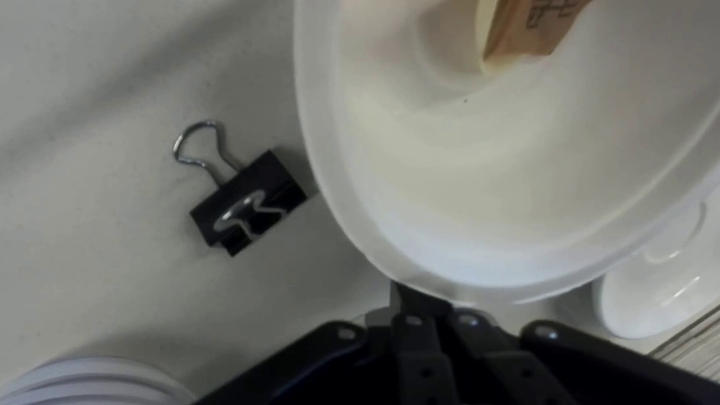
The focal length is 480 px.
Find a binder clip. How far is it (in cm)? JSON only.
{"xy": [252, 200], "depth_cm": 12.4}
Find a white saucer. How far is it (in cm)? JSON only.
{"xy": [682, 273], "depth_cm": 25.6}
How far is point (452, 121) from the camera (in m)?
0.160
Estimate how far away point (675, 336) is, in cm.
31.2
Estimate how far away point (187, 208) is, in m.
0.150
